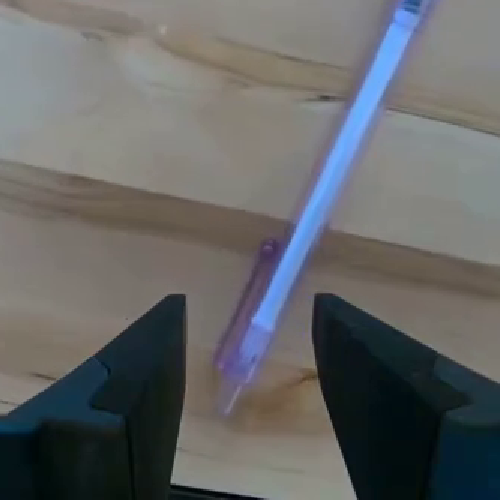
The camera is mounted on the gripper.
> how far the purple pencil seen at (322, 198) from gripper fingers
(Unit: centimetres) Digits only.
4.5
